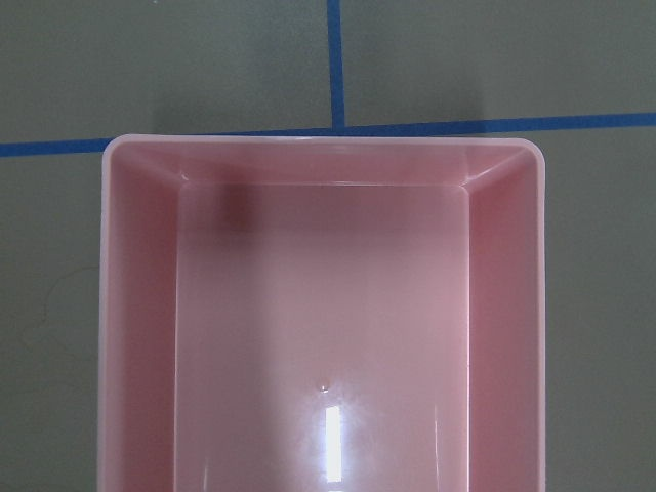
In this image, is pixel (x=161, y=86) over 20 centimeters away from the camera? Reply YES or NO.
YES
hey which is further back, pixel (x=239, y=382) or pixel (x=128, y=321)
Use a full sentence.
Comparing pixel (x=239, y=382) with pixel (x=128, y=321), the object at greater depth is pixel (x=239, y=382).
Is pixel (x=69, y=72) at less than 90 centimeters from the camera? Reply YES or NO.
YES
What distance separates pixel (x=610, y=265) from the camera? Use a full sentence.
The distance from the camera to pixel (x=610, y=265) is 36.8 centimeters.
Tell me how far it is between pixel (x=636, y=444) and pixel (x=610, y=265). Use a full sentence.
The vector from pixel (x=636, y=444) to pixel (x=610, y=265) has a length of 14.0 centimeters.
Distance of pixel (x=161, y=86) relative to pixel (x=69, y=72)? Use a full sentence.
As the crow flies, pixel (x=69, y=72) to pixel (x=161, y=86) is 7.3 centimeters.
